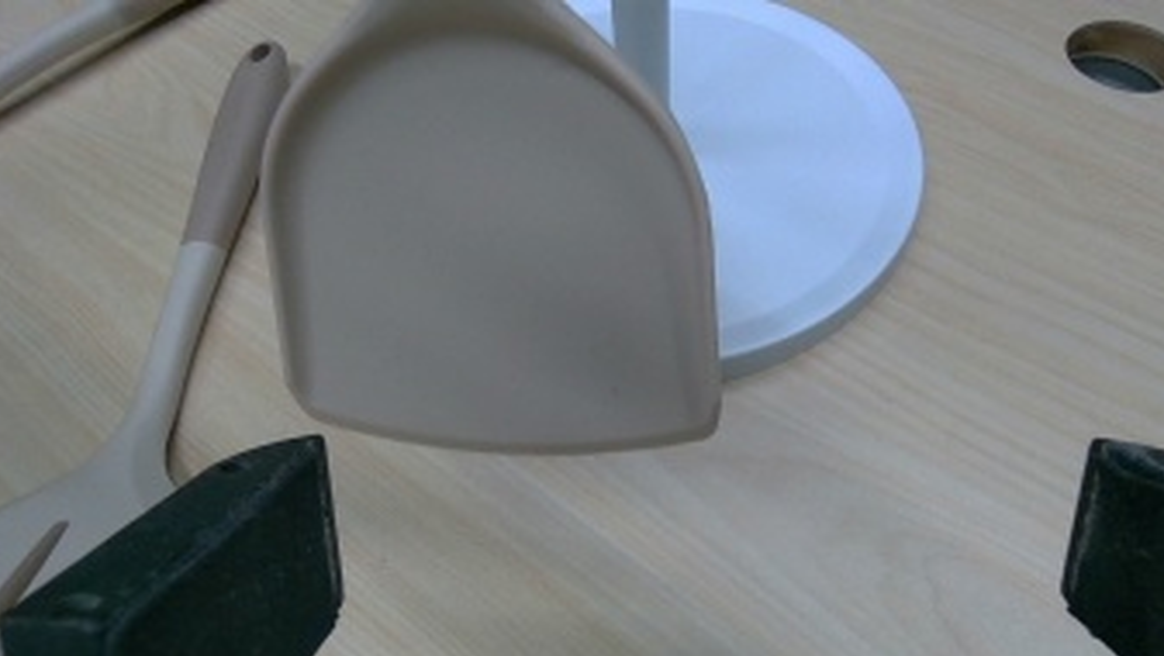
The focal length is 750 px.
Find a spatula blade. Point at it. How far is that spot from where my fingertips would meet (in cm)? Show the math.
Where the fingertips would meet: at (693, 471), depth ≈ 11.2 cm
Spatula blade: at (495, 260), depth ≈ 15.0 cm
Ahead = object depth - fingertip depth = 15.0 - 11.2 = 3.8 cm
Right of the fingertips ≈ -3.6 cm
Down from the fingertips ≈ -3.9 cm
Total distance = √(ahead² + right² + down²) = √(3.8² + (-3.6)² + (-3.9)²) = 6.5 cm
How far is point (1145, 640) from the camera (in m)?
0.08
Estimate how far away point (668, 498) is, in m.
0.23
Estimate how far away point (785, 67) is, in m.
0.30
